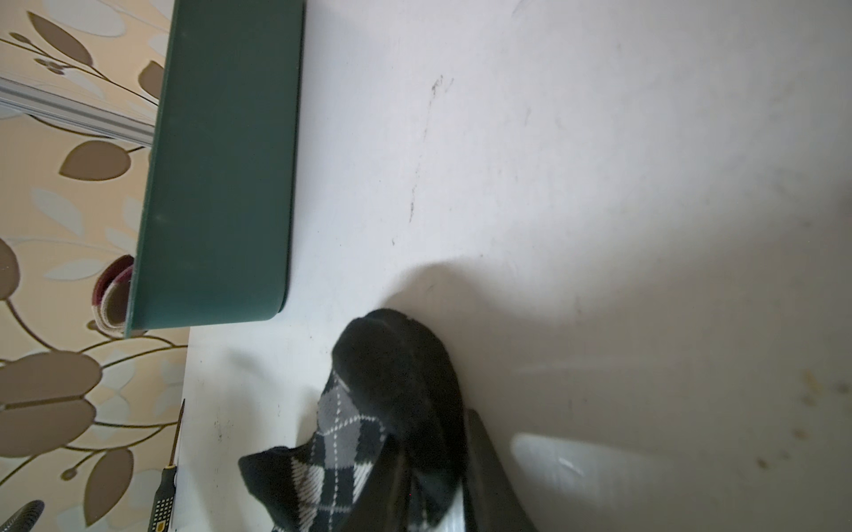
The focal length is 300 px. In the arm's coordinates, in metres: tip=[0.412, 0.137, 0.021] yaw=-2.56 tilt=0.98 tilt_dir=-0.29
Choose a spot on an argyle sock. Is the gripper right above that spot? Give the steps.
Argyle sock: pixel (412, 416)
Where the gripper would land: (433, 428)
Offset right in the image ≈ 0.002 m
Offset up in the image ≈ 0.006 m
Image right, in the arm's axes = (cos(yaw), sin(yaw)) = (cos(-2.56), sin(-2.56)) = (-0.836, -0.549)
Image up, in the arm's axes = (-sin(yaw), cos(yaw)) = (0.549, -0.836)
Move = offset right × image right + offset up × image up = 0.002 × (-0.836, -0.549) + 0.006 × (0.549, -0.836) = (0.002, -0.006) m
Target = tip + move = (0.412, 0.137) + (0.002, -0.006) = (0.414, 0.131) m
Length of the move = √(0.002² + (-0.006)²) = 0.006 m
Lined up (within 0.02 m)? 0.006 < 0.02, so yes
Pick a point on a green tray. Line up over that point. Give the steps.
Green tray: pixel (211, 267)
Where the gripper would land: (433, 428)
Offset right in the image ≈ -0.160 m
Offset up in the image ≈ 0.066 m
Image right, in the arm's axes = (cos(yaw), sin(yaw)) = (cos(-2.56), sin(-2.56)) = (-0.836, -0.549)
Image up, in the arm's axes = (-sin(yaw), cos(yaw)) = (0.549, -0.836)
Move = offset right × image right + offset up × image up = -0.160 × (-0.836, -0.549) + 0.066 × (0.549, -0.836) = (0.170, 0.033) m
Target = tip + move = (0.412, 0.137) + (0.170, 0.033) = (0.582, 0.170) m
Length of the move = √(0.170² + 0.033²) = 0.173 m
Lined up already (within 0.02 m)? 0.173 ≥ 0.02, so no
